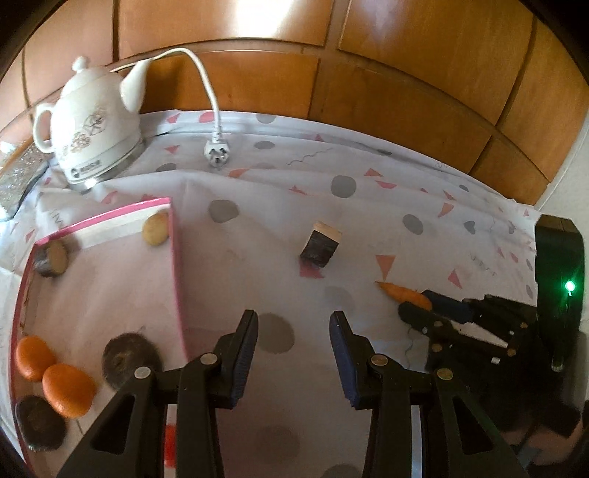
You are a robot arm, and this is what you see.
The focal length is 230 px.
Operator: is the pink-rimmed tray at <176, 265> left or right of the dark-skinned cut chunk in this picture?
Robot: left
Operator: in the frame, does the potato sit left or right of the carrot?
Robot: left
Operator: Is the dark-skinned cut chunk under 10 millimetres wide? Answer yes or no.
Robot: no
